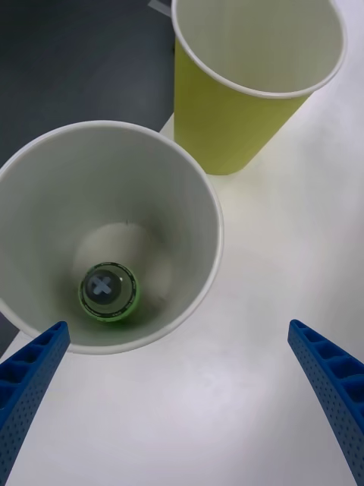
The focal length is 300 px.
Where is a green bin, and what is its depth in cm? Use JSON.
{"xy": [227, 115], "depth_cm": 35.8}
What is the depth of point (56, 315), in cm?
30.8
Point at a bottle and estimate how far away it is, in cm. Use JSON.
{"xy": [110, 291], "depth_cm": 29.7}
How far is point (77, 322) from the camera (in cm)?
33.2
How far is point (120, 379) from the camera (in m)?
0.433
